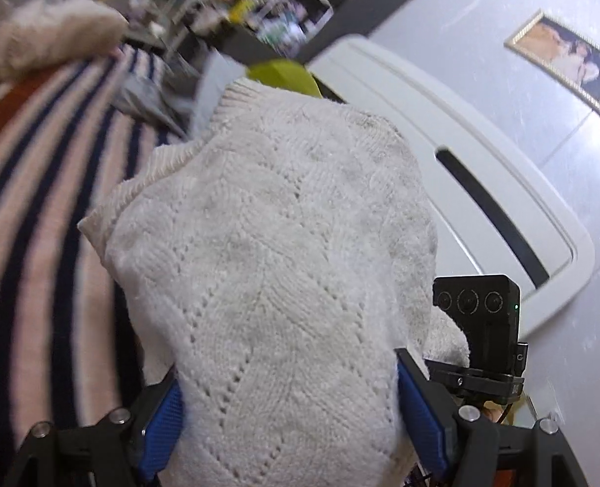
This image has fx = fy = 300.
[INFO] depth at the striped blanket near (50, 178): 317 mm
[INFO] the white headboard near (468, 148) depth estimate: 830 mm
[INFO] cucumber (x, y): Cucumber not found
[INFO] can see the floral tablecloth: No
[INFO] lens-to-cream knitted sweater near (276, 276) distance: 105 mm
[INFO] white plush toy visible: No
